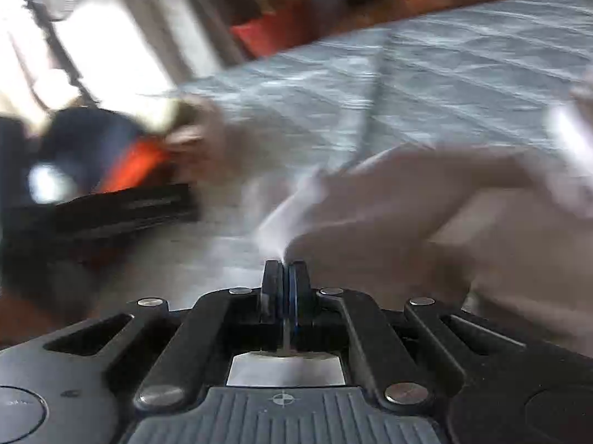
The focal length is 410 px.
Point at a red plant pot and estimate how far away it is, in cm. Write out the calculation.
Position in the image: (284, 28)
Edges: (241, 40), (313, 15)
Span in the image = √((313 - 241)² + (40 - 15)²) = 76 px
Physical span ≈ 22.1 cm
Distance = focal length · physical span / span in the image = 410 · 22.1 / 76 = 119.2 cm
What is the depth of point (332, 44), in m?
0.574
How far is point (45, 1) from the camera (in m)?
1.067
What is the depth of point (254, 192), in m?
0.376
